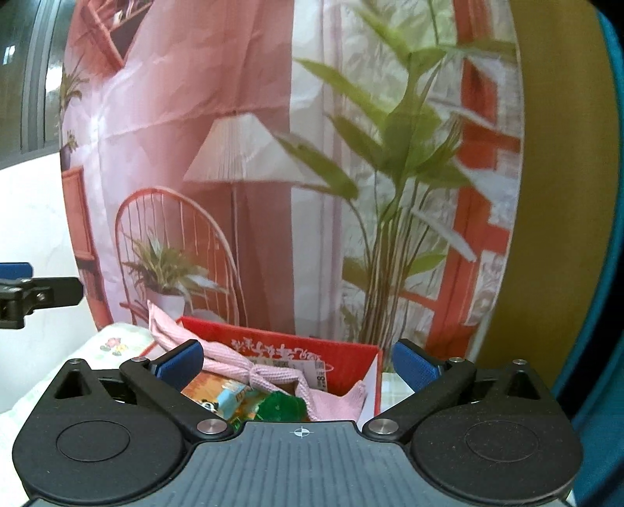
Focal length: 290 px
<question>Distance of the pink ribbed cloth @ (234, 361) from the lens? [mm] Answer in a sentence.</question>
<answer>The z-distance from the camera to the pink ribbed cloth @ (234, 361) is 365 mm.</answer>
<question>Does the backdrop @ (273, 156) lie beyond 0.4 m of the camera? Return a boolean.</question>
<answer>true</answer>
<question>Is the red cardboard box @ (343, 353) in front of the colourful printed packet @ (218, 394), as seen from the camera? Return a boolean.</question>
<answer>false</answer>
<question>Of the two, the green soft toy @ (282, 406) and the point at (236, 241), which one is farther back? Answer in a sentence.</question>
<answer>Between the green soft toy @ (282, 406) and the point at (236, 241), the object deeper in the scene is the point at (236, 241).</answer>
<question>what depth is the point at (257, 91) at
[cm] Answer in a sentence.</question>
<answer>From where the picture was taken, the point at (257, 91) is about 43.4 cm away.</answer>
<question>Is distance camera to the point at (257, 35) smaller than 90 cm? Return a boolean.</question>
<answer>true</answer>
